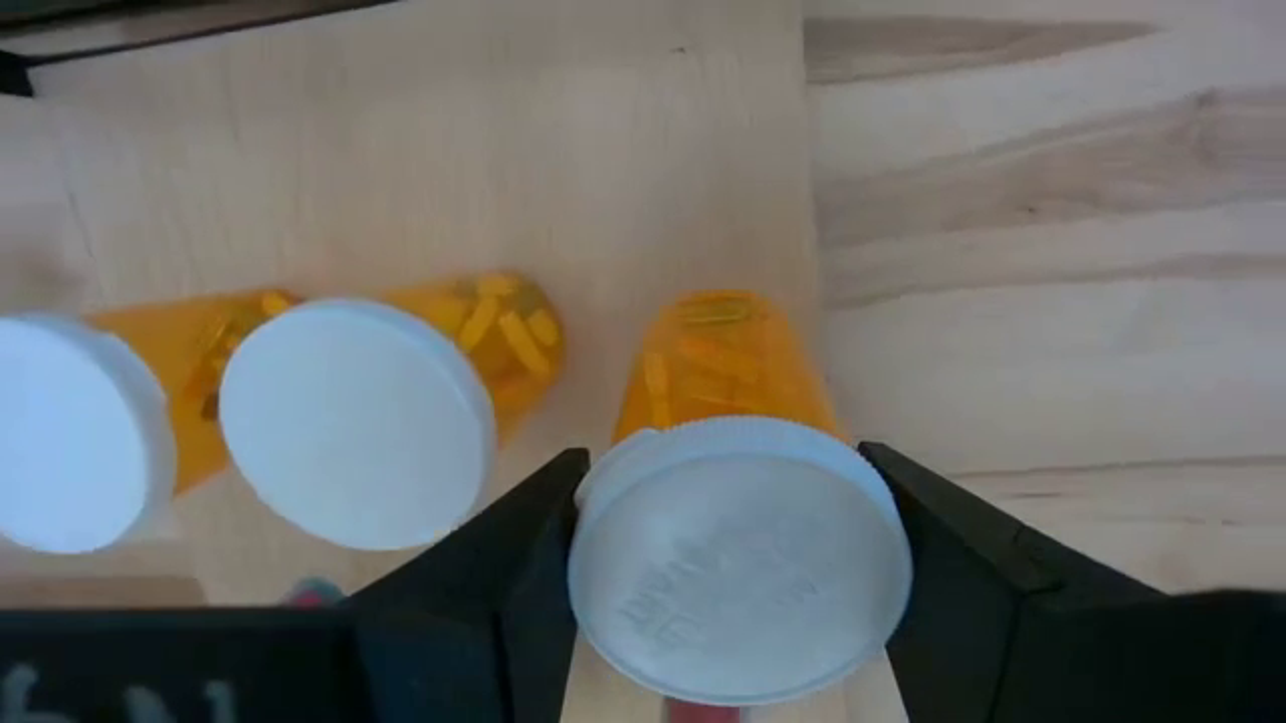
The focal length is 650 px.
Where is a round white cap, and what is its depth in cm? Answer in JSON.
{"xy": [87, 434], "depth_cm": 10.8}
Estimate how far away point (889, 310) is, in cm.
20.4
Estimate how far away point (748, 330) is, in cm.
13.0
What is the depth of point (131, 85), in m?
0.167
